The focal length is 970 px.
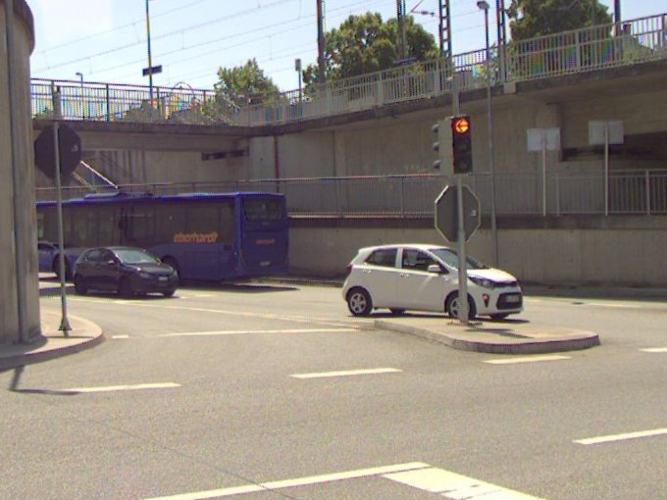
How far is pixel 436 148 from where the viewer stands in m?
16.8

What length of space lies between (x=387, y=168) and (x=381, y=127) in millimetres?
5004

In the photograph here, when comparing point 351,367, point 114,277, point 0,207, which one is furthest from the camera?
point 114,277

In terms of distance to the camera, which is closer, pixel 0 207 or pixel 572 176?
pixel 0 207

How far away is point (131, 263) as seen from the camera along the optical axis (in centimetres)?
2713

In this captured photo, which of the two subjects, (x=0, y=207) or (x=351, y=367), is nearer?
(x=351, y=367)

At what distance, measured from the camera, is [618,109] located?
31984mm

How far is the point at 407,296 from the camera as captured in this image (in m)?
20.4

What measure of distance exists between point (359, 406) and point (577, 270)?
75.8ft

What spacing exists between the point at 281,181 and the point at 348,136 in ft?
10.1

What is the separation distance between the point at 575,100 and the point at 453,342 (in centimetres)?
2095

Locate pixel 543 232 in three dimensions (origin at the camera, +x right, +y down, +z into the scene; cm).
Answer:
(606, -52, 3062)

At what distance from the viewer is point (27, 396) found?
8.10 metres

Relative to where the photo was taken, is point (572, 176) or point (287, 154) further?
point (287, 154)

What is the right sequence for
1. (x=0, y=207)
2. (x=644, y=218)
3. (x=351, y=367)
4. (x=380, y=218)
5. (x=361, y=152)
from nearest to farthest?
(x=351, y=367) → (x=0, y=207) → (x=644, y=218) → (x=380, y=218) → (x=361, y=152)

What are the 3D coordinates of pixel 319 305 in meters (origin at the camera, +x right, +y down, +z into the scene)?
(-0.37, 1.17, 21.58)

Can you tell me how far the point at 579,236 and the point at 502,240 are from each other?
2.16 meters

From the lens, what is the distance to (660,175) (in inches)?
1428

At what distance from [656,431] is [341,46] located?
6882 cm

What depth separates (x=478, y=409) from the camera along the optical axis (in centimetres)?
859

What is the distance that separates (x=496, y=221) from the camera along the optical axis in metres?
31.1

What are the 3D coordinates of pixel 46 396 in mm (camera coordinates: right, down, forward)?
(-2462, 1222, 8056)

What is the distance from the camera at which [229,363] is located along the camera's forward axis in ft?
35.8
